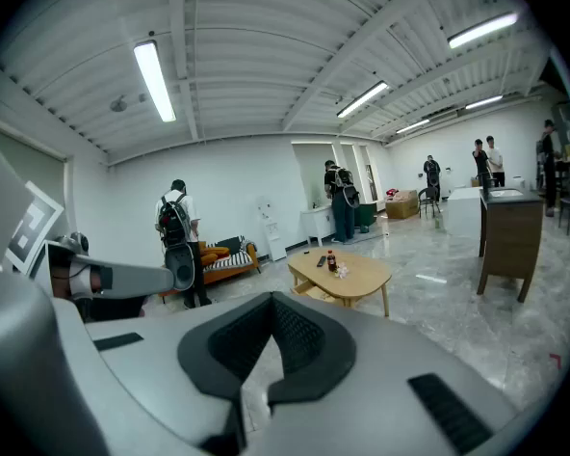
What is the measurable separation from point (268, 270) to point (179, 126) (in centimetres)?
314.8

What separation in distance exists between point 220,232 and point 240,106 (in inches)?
94.98

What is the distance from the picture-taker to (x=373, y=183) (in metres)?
4.878

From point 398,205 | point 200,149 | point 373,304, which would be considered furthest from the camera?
point 398,205

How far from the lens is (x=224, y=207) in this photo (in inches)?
107.23

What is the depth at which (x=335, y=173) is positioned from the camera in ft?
9.192

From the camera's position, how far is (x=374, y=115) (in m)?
3.232

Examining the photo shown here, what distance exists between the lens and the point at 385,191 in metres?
4.980

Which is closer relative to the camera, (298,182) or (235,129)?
(235,129)

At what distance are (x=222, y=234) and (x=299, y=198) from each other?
1.962 meters

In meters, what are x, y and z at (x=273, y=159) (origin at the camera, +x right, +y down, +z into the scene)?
(-0.245, -1.585, 3.168)

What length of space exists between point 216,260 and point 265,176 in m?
2.012

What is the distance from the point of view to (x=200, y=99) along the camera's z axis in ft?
5.178

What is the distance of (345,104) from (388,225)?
3.043 m

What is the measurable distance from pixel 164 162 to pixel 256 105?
2089 millimetres

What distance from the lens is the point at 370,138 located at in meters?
4.440

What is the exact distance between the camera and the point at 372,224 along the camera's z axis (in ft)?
12.247

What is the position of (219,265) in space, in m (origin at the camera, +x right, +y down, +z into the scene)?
(-1.032, 0.599, 2.125)

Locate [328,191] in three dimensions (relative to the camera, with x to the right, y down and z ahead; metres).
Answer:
(0.938, -0.775, 2.998)

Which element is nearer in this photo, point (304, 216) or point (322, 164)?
point (304, 216)

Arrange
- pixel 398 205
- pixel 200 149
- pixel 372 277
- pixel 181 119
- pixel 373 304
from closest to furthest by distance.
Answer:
pixel 372 277 < pixel 373 304 < pixel 181 119 < pixel 200 149 < pixel 398 205

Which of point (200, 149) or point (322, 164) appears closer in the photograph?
point (200, 149)

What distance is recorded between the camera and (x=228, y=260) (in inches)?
87.74
